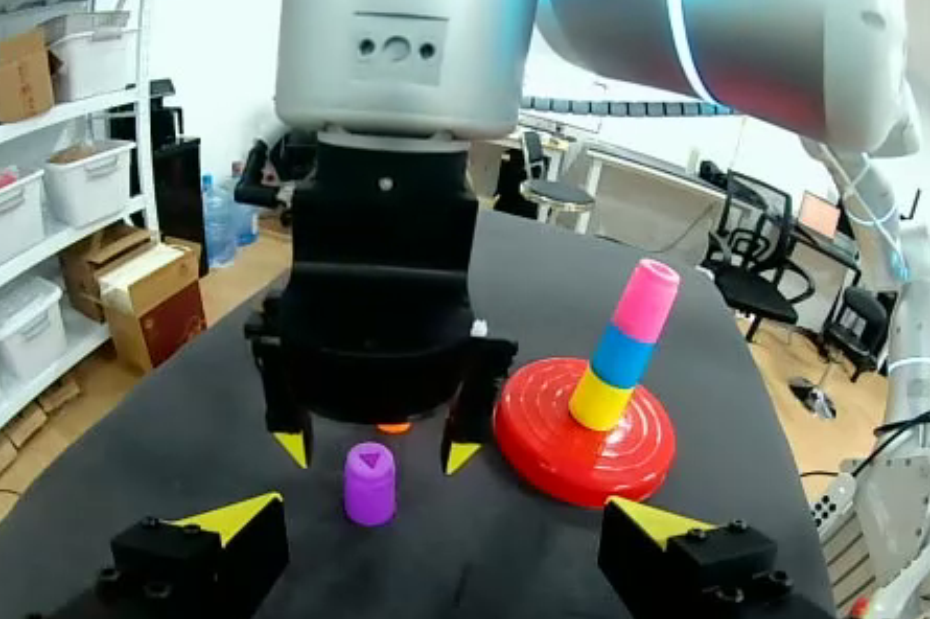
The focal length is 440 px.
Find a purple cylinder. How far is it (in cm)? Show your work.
Position in the image: (370, 484)
Opposite edges: (343, 484), (398, 484)
Span in the image = 398 - 343 = 55 px
Physical span: about 3.9 cm
Distance = focal length * physical span / span in the image = 440 * 3.9 / 55 = 31.2 cm
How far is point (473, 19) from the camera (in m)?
0.111
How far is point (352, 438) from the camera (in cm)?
38.3
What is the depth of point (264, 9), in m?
1.954
